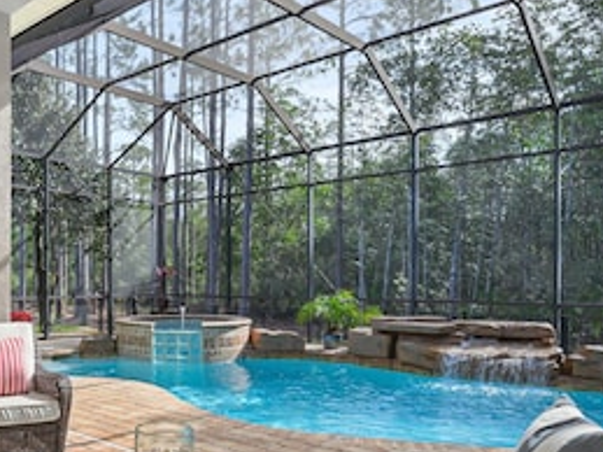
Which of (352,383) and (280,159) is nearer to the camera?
(352,383)

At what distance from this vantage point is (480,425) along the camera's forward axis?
6245mm

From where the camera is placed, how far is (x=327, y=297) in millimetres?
10613

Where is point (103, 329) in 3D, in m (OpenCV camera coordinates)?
(-3.61, 1.89, 11.09)

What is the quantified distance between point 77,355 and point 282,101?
5236 millimetres

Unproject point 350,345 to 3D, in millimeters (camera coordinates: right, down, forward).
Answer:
(616, 1752, 9528)

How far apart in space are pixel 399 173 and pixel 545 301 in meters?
2.68

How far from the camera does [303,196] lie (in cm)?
1116

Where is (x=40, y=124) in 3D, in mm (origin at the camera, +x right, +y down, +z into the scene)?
(-4276, -1669, 9955)

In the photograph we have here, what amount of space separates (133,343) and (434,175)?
522cm

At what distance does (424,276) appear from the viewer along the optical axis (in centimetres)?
1050

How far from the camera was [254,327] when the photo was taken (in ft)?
35.8

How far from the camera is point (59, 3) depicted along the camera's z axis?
5216 millimetres

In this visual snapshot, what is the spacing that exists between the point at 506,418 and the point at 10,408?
489cm

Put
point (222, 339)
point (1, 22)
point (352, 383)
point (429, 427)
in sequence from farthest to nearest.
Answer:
point (222, 339)
point (352, 383)
point (429, 427)
point (1, 22)

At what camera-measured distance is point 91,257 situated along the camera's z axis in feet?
36.4

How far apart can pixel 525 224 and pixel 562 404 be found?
8.19m

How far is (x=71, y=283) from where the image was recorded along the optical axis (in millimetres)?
10866

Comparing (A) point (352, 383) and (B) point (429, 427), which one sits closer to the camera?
(B) point (429, 427)

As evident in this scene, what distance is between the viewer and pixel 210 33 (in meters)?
8.93

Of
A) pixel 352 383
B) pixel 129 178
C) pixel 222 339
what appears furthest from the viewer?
pixel 129 178

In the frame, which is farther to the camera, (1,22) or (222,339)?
(222,339)

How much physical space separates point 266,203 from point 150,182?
7.81 ft
